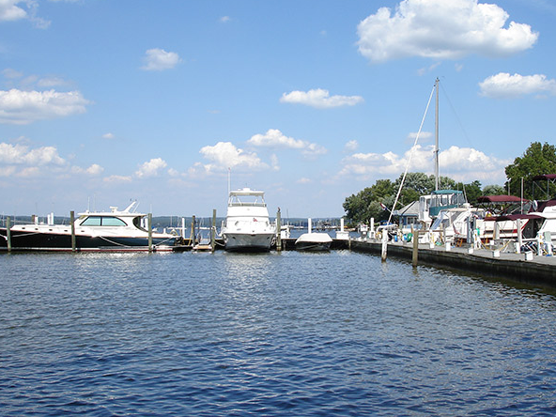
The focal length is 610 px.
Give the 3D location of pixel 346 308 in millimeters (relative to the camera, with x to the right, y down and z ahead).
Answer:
(2521, 3705, 22560)

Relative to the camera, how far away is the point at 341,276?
3642cm

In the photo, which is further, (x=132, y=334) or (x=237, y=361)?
(x=132, y=334)

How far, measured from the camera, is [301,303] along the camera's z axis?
2410 centimetres

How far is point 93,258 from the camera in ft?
169

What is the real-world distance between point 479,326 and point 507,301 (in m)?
5.97

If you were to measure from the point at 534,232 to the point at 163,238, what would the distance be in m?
34.7

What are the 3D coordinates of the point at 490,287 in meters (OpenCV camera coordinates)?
(9.93, 3.71, 28.21)

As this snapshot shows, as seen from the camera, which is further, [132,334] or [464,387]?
[132,334]

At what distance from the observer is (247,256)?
173 feet

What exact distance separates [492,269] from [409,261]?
47.3 feet

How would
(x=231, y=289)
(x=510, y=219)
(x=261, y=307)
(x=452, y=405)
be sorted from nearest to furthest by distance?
(x=452, y=405) → (x=261, y=307) → (x=231, y=289) → (x=510, y=219)

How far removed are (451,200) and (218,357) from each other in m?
46.4

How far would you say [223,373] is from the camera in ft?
43.2

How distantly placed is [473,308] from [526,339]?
5.85 meters

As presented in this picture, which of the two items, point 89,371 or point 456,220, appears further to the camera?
point 456,220

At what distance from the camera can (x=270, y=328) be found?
1868cm

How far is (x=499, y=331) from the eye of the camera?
682 inches

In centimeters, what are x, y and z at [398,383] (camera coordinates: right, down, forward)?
(238, 345, 1196)

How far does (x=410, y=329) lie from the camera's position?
17.9m

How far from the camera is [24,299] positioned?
2570 cm

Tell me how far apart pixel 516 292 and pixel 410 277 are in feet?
29.7

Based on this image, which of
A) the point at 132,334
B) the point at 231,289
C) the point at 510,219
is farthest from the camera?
the point at 510,219
